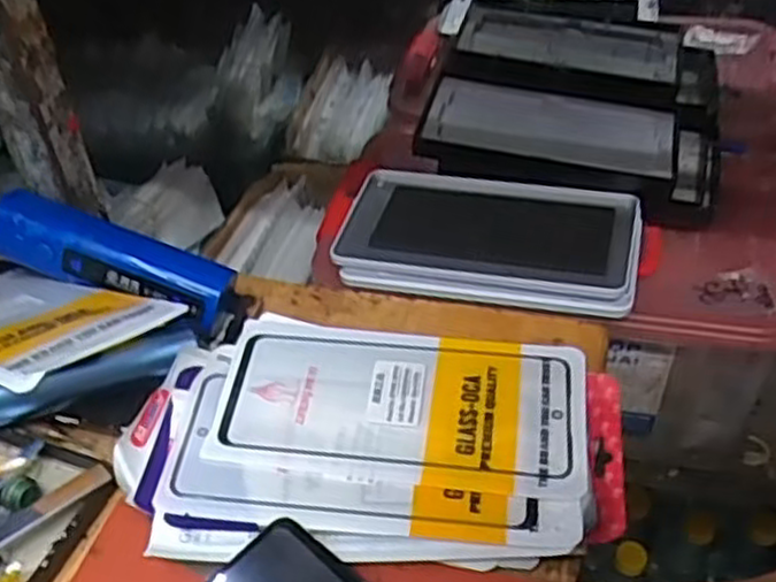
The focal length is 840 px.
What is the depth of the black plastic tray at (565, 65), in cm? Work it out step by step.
Edge pixels: (452, 41), (718, 81)
True span ~ 21.0 cm
Apparent span = sqrt((718 - 452)**2 + (81 - 41)**2) = 269 px
Depth = focal length * true span / apparent span = 840 * 21.0 / 269 = 65.6 cm
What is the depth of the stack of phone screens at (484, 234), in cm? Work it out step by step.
Edge pixels: (341, 226), (640, 260)
True span ~ 19.5 cm
Apparent span = sqrt((640 - 341)**2 + (260 - 226)**2) = 301 px
Depth = focal length * true span / apparent span = 840 * 19.5 / 301 = 54.4 cm
